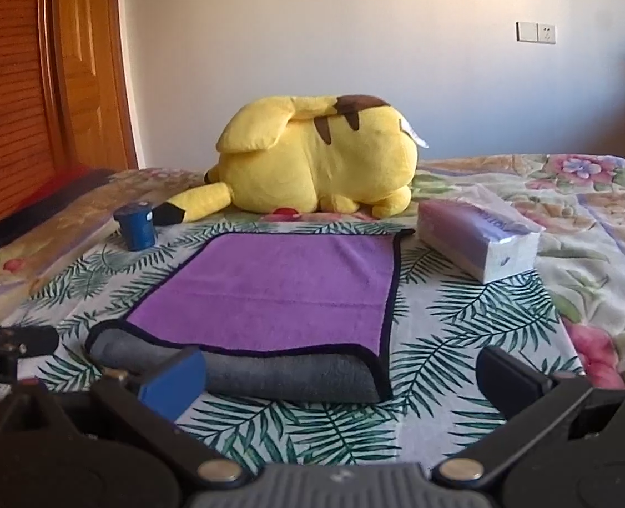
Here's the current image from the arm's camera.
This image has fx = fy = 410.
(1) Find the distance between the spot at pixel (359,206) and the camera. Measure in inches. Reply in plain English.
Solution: The spot at pixel (359,206) sits about 30.8 inches away.
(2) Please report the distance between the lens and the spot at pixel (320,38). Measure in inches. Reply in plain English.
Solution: The camera is 62.0 inches from the spot at pixel (320,38).
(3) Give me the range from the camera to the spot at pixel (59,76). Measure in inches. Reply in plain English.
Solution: Approximately 34.5 inches.
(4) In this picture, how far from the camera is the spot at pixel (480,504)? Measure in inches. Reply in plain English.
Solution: The spot at pixel (480,504) sits about 1.8 inches away.
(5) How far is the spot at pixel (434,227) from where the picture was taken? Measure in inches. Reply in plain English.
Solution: 20.5 inches, roughly.
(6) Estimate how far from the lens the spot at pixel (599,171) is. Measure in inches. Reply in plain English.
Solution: Estimated at 31.1 inches.
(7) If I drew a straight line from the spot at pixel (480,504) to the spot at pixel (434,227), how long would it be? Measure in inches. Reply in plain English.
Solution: ~19.7 inches
